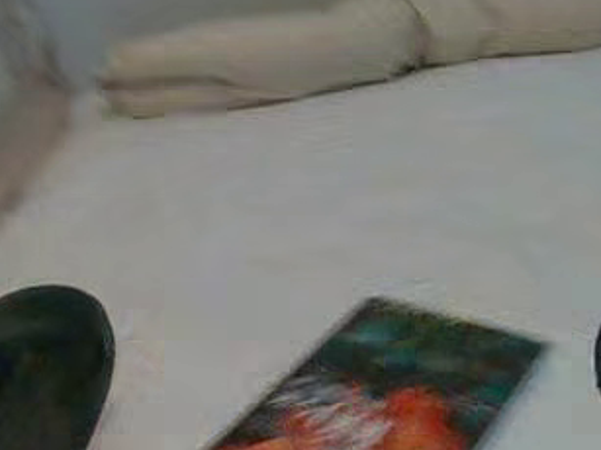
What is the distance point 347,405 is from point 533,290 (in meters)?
0.20

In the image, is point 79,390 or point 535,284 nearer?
point 79,390

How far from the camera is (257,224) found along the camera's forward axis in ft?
2.70

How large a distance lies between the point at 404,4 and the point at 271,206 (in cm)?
52.9

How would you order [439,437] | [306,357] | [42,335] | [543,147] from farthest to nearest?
[543,147]
[306,357]
[439,437]
[42,335]

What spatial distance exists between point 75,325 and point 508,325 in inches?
20.66

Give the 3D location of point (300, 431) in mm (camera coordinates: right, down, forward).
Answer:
(0, 126, 490)

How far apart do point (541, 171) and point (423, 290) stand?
0.889 ft

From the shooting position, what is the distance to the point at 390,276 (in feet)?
2.24

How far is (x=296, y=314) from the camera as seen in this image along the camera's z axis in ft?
2.11

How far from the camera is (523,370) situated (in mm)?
520

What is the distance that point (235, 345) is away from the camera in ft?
2.01

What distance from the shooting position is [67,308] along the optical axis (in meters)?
0.10

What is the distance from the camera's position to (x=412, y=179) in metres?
0.87

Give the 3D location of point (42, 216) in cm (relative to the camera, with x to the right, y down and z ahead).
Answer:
(-29.8, -1.0, 92.6)

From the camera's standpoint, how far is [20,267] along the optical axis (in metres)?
0.81

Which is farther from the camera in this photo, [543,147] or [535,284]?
[543,147]

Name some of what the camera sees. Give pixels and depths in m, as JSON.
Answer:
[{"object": "book", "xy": [378, 411], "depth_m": 0.498}]
